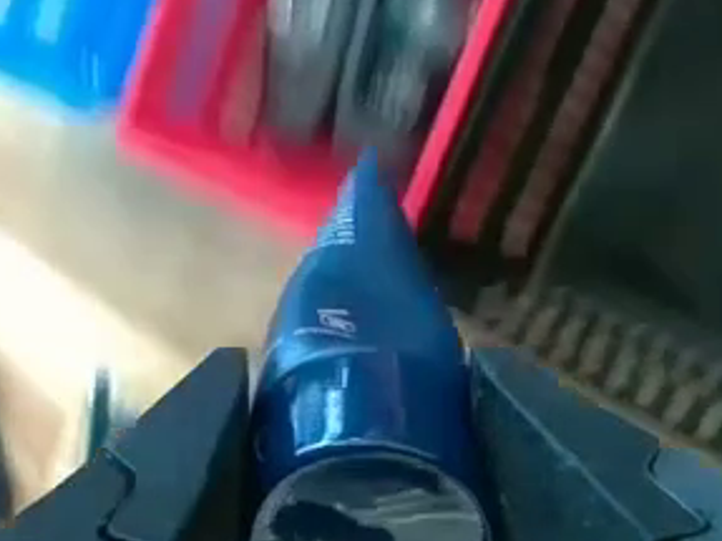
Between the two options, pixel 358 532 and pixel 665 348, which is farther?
pixel 665 348

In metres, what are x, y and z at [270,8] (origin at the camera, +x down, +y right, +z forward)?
(-0.085, -0.030, 0.264)

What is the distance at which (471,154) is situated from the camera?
201 mm

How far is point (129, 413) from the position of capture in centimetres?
32.4

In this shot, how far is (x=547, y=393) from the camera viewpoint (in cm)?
9.0

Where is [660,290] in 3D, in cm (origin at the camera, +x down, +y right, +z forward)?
(0.5, 7.8, 22.3)

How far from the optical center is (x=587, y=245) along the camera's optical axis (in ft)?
0.76

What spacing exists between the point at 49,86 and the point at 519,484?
25.1 centimetres

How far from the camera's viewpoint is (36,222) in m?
0.37

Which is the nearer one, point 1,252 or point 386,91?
point 386,91

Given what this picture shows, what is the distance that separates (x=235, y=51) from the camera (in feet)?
0.91

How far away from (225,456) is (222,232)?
23.2 cm

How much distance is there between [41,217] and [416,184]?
0.23 metres

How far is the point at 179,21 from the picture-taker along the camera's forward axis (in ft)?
0.84

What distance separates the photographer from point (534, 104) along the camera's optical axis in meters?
0.21

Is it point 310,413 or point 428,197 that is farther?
point 428,197

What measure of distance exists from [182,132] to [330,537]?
8.03 inches

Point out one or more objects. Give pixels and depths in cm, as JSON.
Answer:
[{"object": "glossy blue tapered tube", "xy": [361, 396], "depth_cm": 8.9}]
